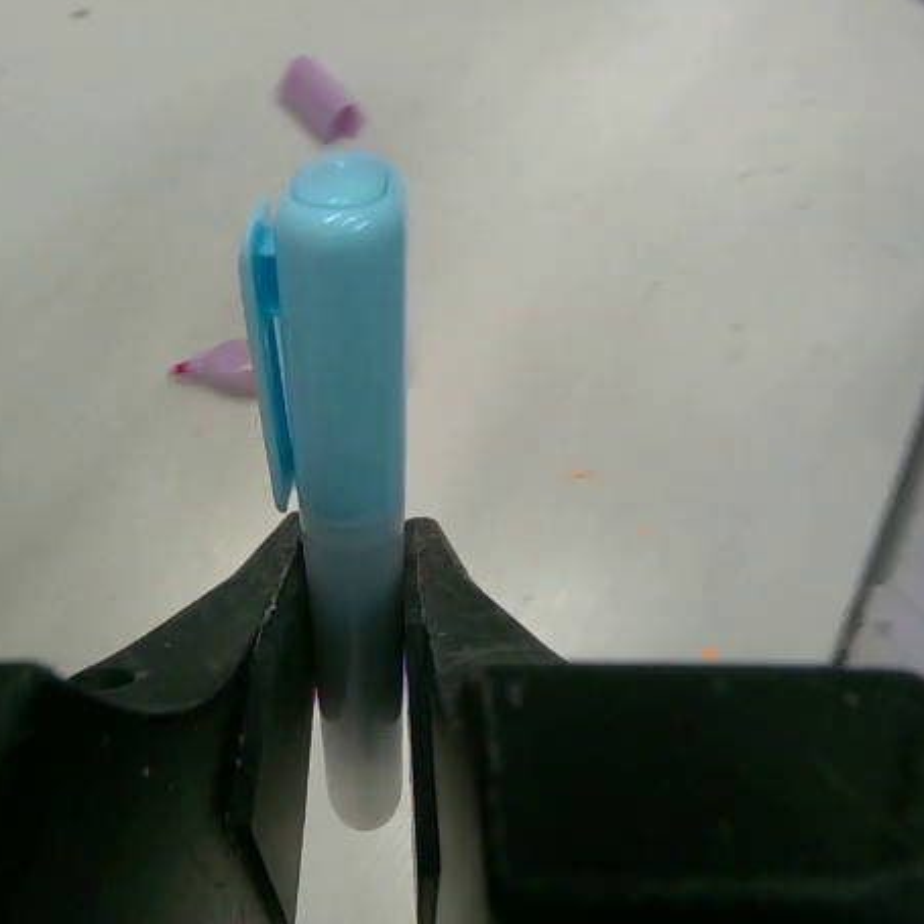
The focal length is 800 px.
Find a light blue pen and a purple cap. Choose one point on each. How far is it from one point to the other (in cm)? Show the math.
Light blue pen: at (320, 269), depth ≈ 8.3 cm
Purple cap: at (320, 102), depth ≈ 40.1 cm
Difference in the image plane ≈ 15.7 cm
Depth difference = 40.1 - 8.3 = 31.8 cm
Distance = sqrt(difference in the image plane^2 + depth difference^2) = sqrt(15.7^2 + 31.8^2) = 35.5 cm
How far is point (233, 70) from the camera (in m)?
0.412
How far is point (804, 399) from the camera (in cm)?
40.9
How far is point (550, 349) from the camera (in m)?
0.390
